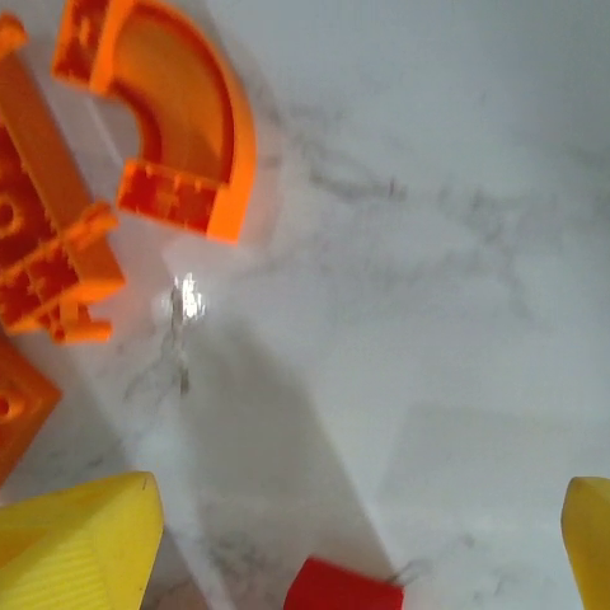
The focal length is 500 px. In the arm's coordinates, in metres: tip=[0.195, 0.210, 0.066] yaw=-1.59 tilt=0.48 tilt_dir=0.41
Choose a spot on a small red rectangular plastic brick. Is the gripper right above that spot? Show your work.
Small red rectangular plastic brick: at (324, 585)
Where the gripper would land: (403, 431)
Error right in the picture ≈ -0.023 m
Error up in the picture ≈ -0.047 m
Picture right, in the arm's axes = (cos(yaw), sin(yaw)) = (cos(-1.59), sin(-1.59)) = (-0.019, -1.000)
Picture up, in the arm's axes = (-sin(yaw), cos(yaw)) = (1.000, -0.019)
Move = error right × picture right + error up × picture up = -0.023 × (-0.019, -1.000) + (-0.047) × (1.000, -0.019) = (-0.047, 0.024) m
New position = tip + move = (0.195, 0.210) + (-0.047, 0.024) = (0.148, 0.234) m
Length of the move = √((-0.047)² + 0.024²) = 0.053 m
Lined up (within 0.02 m)? 0.053 ≥ 0.02, so no
